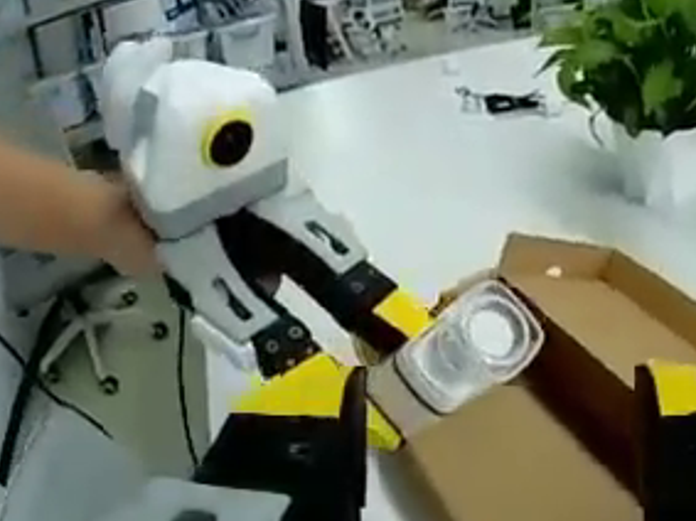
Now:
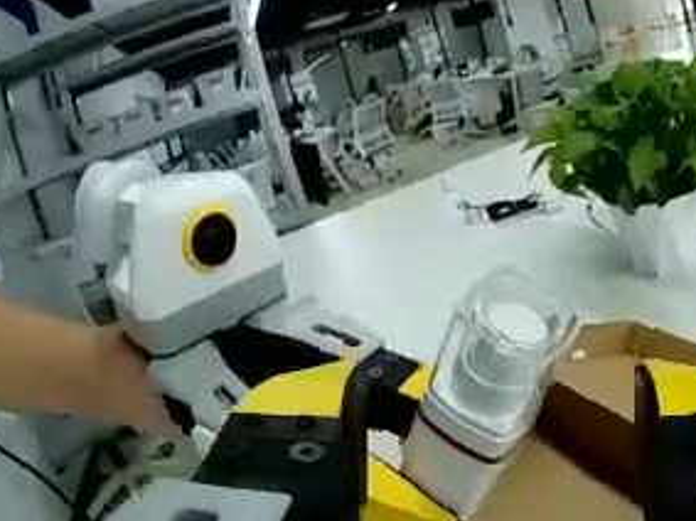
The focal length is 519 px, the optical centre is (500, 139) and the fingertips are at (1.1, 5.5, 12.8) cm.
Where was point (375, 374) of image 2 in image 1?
[356, 289]
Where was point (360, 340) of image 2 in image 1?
[347, 248]
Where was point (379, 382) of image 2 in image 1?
[359, 298]
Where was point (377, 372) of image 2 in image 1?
[359, 287]
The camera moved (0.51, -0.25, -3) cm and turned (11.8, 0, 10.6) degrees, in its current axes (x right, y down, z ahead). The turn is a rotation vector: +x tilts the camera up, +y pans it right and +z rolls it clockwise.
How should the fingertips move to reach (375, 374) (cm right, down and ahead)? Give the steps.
Same point in image 1: (356, 289)
Lens distortion: too large to triangulate
Depth by eye ≈ 18.5 cm
Right of the camera ≈ -4.9 cm
Down from the camera ≈ 9.3 cm
From the fingertips = (right, down, depth) - fingertips = (-4.9, 9.3, 18.5) - (1.1, 5.5, 12.8) = (-6.0, 3.8, 5.7) cm
Between the fingers? no
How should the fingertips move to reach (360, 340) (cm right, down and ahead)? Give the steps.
Same point in image 1: (347, 248)
Lens distortion: too large to triangulate
Depth by eye ≈ 20.4 cm
Right of the camera ≈ -6.0 cm
Down from the camera ≈ 8.6 cm
From the fingertips = (right, down, depth) - fingertips = (-6.0, 8.6, 20.4) - (1.1, 5.5, 12.8) = (-7.1, 3.1, 7.6) cm
Between the fingers? no
